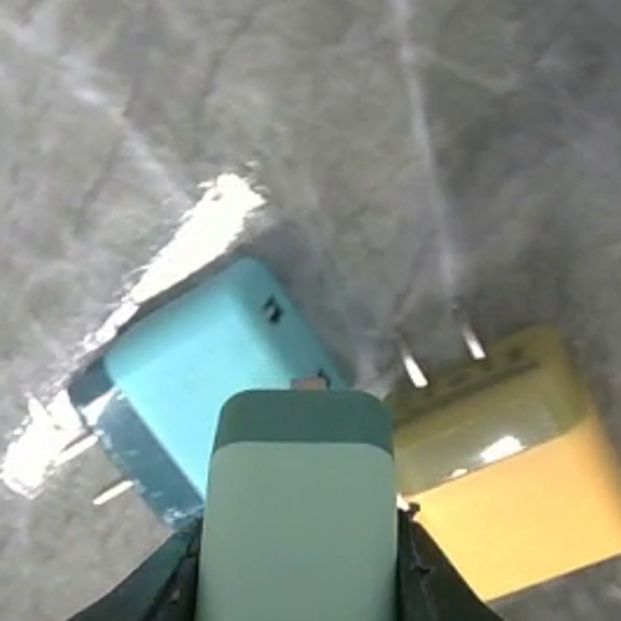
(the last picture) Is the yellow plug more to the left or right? Right
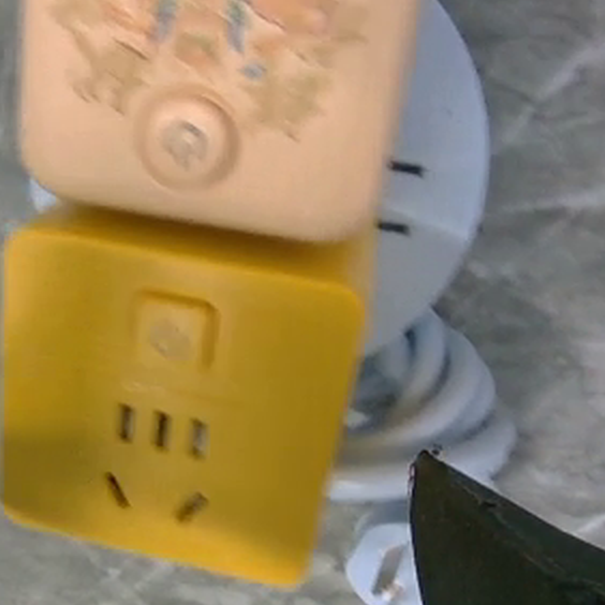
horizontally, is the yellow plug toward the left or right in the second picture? Left
